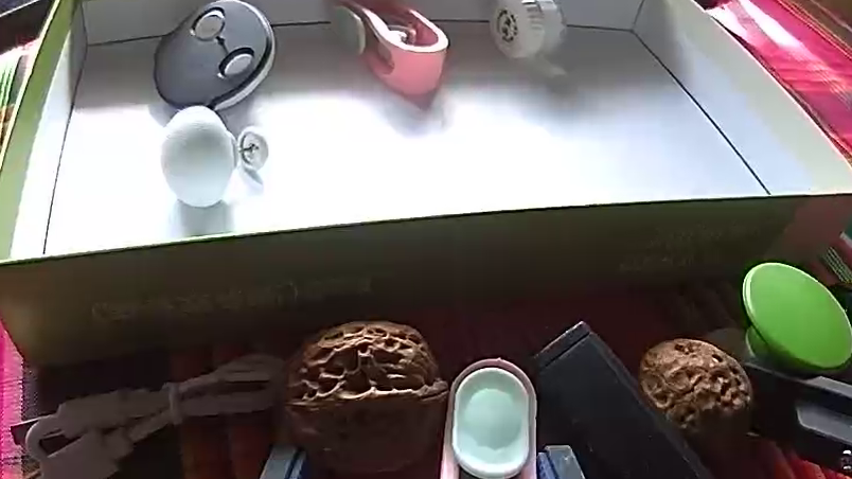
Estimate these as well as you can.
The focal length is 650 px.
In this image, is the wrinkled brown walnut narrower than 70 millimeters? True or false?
True.
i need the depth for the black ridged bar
Approx. 113 millimeters.
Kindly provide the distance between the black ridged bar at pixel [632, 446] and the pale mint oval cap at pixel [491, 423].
Approx. 27 millimeters.
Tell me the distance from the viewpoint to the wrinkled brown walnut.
Approx. 115 millimeters.
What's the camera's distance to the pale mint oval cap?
Approx. 116 millimeters.
